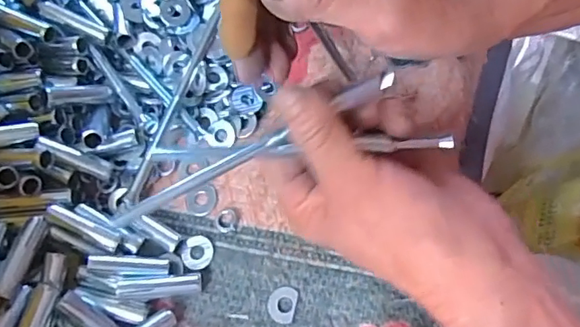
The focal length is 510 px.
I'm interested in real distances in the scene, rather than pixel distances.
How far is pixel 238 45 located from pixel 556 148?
43.5 cm

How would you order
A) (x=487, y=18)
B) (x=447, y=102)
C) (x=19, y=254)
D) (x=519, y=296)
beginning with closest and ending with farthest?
(x=519, y=296) < (x=487, y=18) < (x=19, y=254) < (x=447, y=102)

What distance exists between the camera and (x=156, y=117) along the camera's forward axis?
31.7 cm

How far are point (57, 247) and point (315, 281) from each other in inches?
5.61

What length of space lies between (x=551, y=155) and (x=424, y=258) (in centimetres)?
41.2

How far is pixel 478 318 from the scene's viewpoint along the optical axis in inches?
7.90

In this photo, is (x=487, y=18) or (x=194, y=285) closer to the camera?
(x=487, y=18)

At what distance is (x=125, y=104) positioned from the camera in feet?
1.049

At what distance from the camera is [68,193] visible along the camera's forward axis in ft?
0.965

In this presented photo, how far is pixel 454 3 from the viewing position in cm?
21.6

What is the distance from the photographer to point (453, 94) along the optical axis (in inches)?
12.14

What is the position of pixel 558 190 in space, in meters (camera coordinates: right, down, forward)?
(0.260, 0.026, 0.494)

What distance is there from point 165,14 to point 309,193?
0.160 meters

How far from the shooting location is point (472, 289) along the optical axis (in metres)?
0.200

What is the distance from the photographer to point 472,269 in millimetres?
201

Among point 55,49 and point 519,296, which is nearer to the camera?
point 519,296

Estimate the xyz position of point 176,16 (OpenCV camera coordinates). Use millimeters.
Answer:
(-71, -92, 320)

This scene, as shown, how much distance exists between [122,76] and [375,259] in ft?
0.663

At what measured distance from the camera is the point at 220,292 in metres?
0.287

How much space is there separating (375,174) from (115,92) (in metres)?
0.184

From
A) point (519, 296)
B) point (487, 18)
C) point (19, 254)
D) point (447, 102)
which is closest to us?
point (519, 296)

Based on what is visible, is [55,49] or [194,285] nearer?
[194,285]

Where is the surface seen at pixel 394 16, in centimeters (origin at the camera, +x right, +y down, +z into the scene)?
(4.3, -6.1, 20.8)
